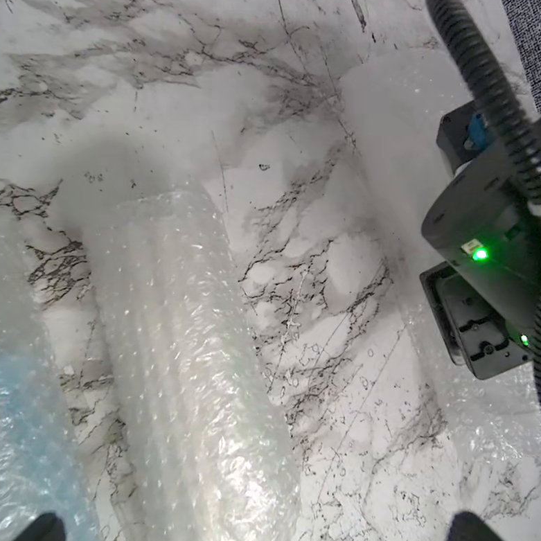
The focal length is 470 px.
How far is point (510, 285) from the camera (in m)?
0.160
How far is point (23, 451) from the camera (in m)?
0.175
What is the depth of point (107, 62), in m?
0.285
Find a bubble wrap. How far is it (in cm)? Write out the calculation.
Position in the image: (208, 434)
Opposite edges: (132, 459), (286, 425)
Span in pixels = sqrt((286 - 132)^2 + (459 - 425)^2) = 158 px
Real span: about 7.3 cm
Distance from the camera = focal length * real span / span in pixels = 470 * 7.3 / 158 = 21.7 cm
